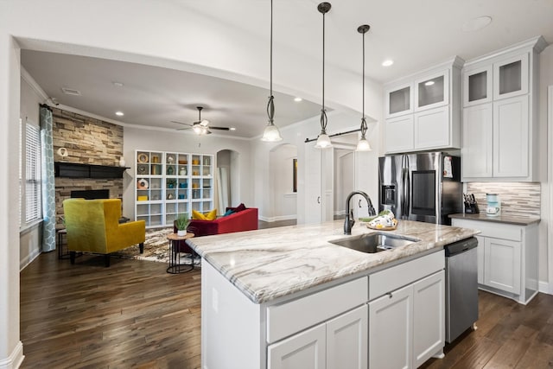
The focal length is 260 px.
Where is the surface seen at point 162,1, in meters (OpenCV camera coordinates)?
(-0.97, -1.55, 2.16)

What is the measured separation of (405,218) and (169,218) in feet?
21.0

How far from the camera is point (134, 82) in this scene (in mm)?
4043

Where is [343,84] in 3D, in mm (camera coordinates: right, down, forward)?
(911, -1364, 3480)

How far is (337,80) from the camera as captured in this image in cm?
341

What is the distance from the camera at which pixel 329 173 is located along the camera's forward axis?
242 inches

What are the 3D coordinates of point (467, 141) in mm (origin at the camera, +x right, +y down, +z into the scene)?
(2536, -575, 3404)

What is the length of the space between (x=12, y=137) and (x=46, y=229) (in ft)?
13.1

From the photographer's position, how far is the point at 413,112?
12.0 feet

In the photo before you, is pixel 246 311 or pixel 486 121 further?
pixel 486 121

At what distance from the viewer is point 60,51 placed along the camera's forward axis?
6.36ft

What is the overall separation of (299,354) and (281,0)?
2573 mm

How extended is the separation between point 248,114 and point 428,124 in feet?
12.2

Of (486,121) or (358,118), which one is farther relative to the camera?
(358,118)

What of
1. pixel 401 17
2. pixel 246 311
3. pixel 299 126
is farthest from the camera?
pixel 299 126

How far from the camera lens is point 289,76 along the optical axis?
2.89m

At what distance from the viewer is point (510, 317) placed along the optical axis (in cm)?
254

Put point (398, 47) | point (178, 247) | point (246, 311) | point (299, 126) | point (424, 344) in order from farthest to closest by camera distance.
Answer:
point (299, 126)
point (178, 247)
point (398, 47)
point (424, 344)
point (246, 311)

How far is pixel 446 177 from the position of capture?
3.31 metres

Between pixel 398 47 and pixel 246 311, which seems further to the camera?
pixel 398 47

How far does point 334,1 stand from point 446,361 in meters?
3.05

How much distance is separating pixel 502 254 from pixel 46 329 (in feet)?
15.6

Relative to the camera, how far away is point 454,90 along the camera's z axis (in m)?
3.37
